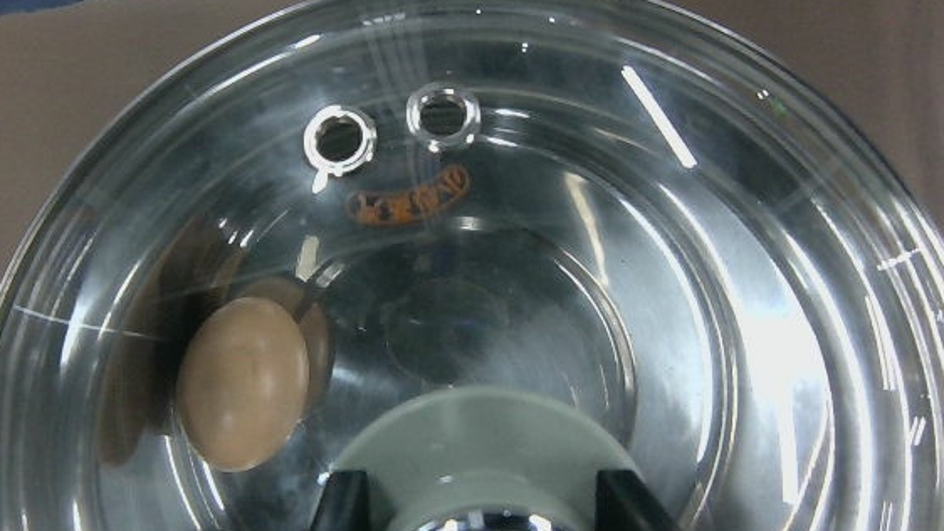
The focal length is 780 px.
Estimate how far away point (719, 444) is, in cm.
26.2
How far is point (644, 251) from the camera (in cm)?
26.0
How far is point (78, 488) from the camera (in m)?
0.202
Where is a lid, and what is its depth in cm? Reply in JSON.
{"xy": [689, 214], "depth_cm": 23.7}
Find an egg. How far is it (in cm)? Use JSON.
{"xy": [239, 383], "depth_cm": 24.7}
